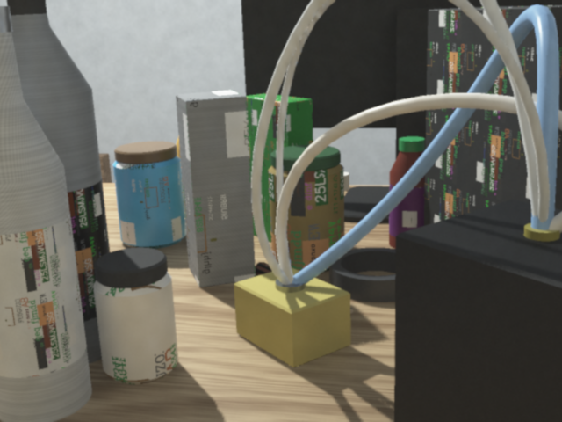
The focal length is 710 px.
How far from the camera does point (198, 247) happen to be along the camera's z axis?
29.95 inches

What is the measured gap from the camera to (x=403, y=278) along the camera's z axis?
1.417 ft

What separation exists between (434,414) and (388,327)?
0.232m

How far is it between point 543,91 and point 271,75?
2.150 feet

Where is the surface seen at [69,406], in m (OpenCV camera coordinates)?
(-0.161, 0.149, 0.535)

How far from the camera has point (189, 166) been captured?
0.744 metres

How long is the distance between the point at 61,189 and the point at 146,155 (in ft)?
1.203

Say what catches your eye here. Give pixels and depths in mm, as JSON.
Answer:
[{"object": "bottle", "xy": [18, 240], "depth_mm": 486}, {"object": "jar", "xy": [135, 315], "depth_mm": 555}]

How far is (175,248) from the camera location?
0.905 meters

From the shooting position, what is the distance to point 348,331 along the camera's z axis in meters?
0.625

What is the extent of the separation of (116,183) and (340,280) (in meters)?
0.332

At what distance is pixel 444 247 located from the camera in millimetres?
403

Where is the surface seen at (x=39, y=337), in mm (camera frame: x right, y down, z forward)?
(-175, 91, 508)

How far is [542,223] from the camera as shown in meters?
0.409

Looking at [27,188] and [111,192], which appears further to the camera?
[111,192]

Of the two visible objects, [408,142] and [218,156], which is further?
[408,142]

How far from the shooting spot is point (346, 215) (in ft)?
3.230
